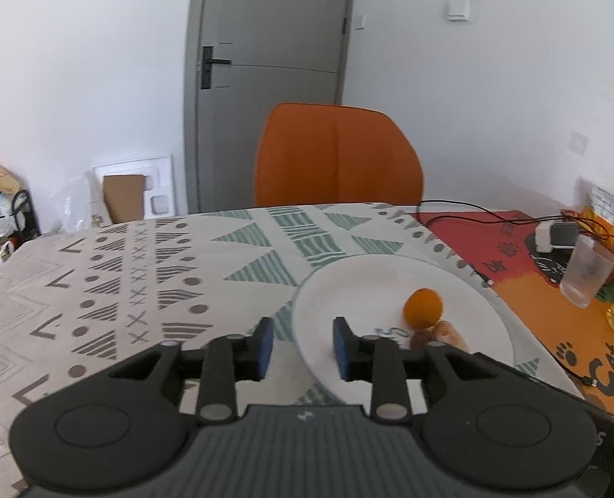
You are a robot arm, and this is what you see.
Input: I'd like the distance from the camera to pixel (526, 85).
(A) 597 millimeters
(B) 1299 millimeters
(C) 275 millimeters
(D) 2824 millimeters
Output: A
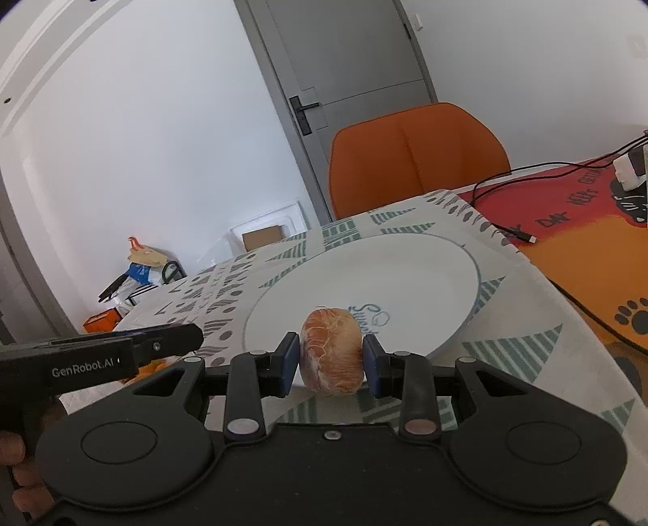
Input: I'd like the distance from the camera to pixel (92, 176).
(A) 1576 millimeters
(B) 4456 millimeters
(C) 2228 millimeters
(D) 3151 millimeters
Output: A
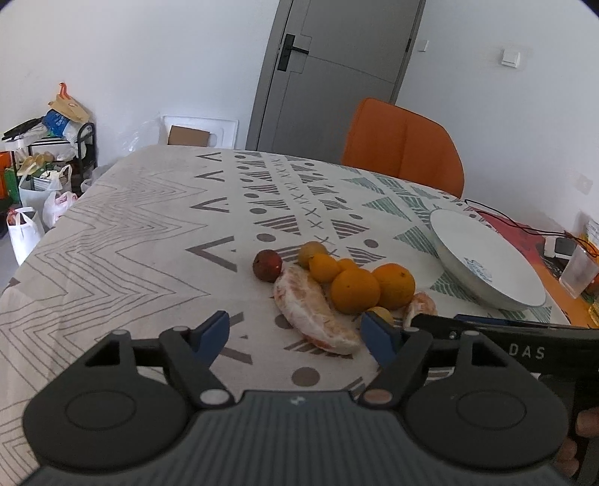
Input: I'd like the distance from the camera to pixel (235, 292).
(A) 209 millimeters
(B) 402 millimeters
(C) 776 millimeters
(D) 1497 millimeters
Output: A
